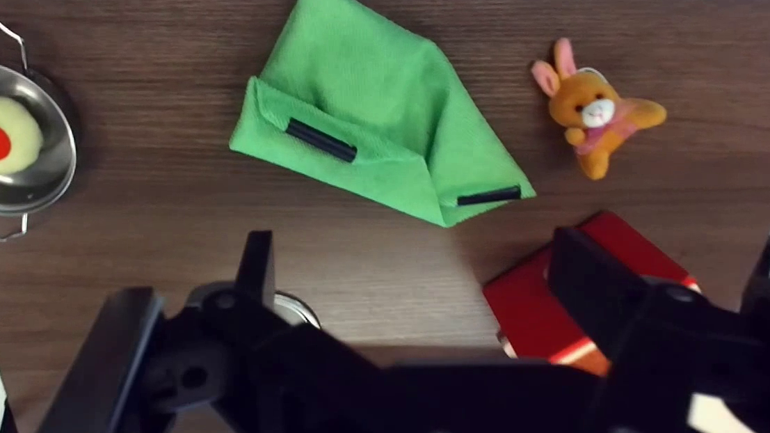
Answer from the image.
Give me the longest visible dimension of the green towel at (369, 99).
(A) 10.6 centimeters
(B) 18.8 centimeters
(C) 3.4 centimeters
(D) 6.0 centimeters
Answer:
(B)
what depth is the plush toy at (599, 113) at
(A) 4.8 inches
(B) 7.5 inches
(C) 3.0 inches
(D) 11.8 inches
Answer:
(D)
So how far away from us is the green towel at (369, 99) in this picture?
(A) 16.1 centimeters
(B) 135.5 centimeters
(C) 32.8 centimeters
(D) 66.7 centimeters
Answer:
(C)
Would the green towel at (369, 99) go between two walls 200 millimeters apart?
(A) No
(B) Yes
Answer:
(B)
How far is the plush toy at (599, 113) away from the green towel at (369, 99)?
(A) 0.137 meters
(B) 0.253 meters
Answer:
(A)
